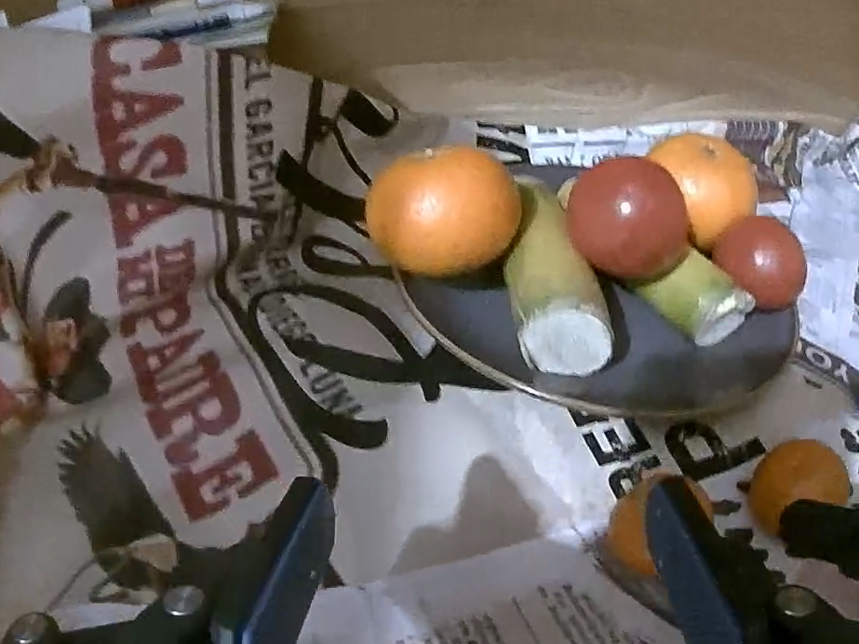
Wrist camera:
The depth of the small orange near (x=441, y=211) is 20.8 cm.
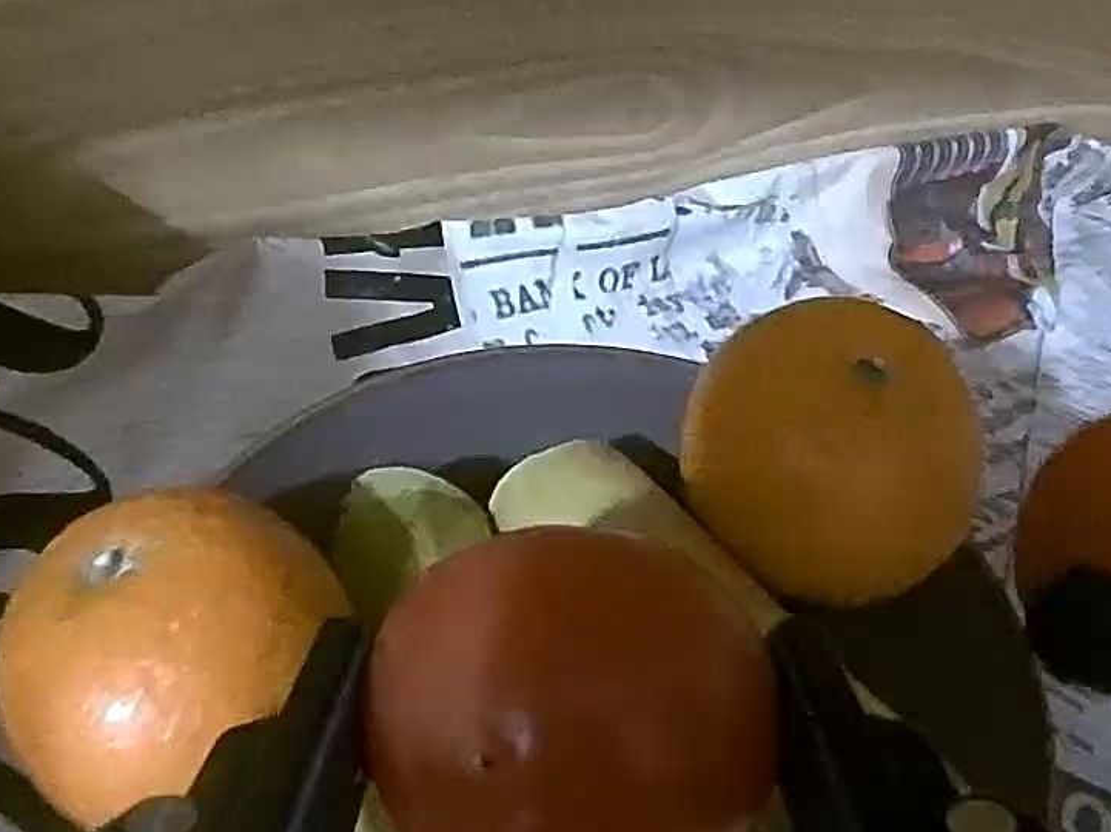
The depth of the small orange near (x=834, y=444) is 17.1 cm.
